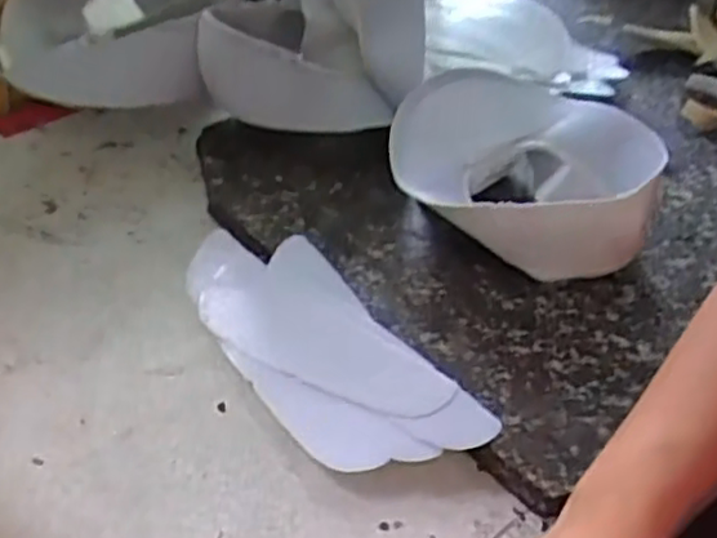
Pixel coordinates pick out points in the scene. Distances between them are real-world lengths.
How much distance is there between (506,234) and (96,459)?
261 mm

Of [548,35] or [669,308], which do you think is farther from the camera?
[548,35]

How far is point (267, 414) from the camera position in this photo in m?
0.45

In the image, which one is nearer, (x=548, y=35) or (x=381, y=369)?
(x=381, y=369)

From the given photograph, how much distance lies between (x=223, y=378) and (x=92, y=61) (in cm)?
28.7

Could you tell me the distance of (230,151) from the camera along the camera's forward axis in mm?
580

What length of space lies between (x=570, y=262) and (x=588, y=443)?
11.8 cm

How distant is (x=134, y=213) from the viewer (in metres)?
0.56

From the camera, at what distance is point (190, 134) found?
63.3cm

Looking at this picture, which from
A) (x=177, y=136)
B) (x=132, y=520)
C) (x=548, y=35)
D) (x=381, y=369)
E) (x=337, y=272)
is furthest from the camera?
(x=548, y=35)

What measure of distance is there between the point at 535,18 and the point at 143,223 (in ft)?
1.32

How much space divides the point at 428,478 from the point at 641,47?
0.48 metres

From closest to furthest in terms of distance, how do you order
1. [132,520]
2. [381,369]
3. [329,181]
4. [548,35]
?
[132,520] → [381,369] → [329,181] → [548,35]

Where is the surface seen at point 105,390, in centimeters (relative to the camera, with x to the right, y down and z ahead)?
(-13.6, 6.5, 45.0)

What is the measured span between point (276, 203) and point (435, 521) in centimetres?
23.2

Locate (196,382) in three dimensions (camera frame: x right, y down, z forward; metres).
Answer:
(-0.089, 0.062, 0.460)

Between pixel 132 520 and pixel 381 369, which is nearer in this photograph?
pixel 132 520

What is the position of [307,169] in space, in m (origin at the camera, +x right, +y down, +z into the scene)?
(-0.035, -0.067, 0.571)

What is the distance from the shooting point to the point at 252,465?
425 millimetres

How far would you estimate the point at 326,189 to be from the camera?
1.840 feet

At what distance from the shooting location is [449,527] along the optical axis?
0.41 meters

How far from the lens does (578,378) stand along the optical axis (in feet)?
1.50

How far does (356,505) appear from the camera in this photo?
41.1 centimetres
